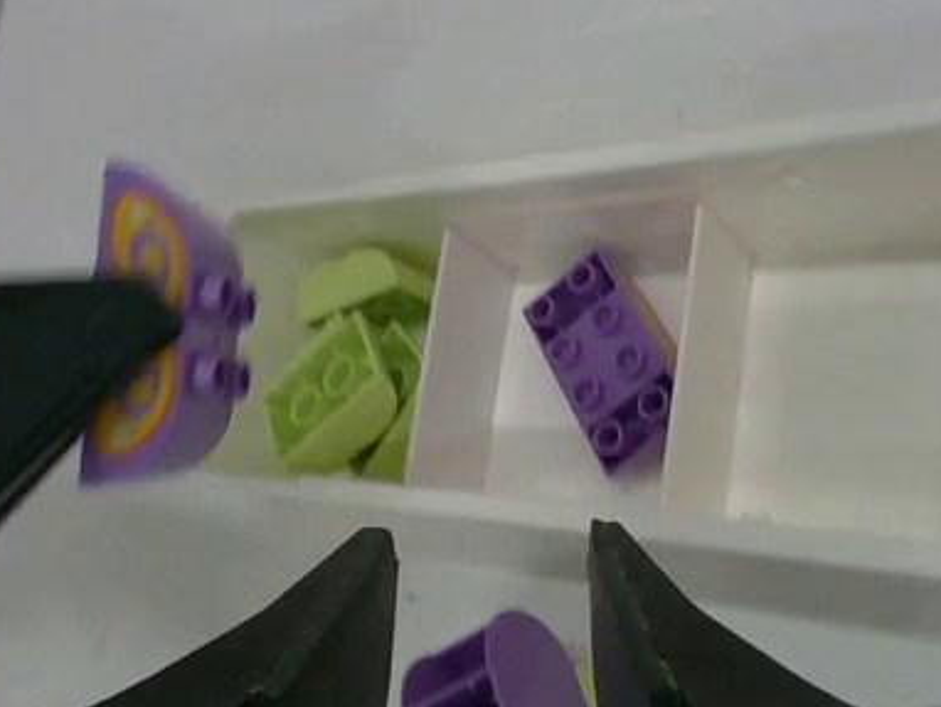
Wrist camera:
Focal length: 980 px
The real-world width of the purple brick located at column 609, row 363 is close to 3 cm.
For the green brick located at column 331, row 407 versus the white three-part tray, the deeper object is the green brick.
Taking depth into account, the white three-part tray located at column 856, row 277 and the green brick located at column 331, row 407 are 16 cm apart.
The estimated depth of the purple brick located at column 609, row 363 from the camera is 28 cm.
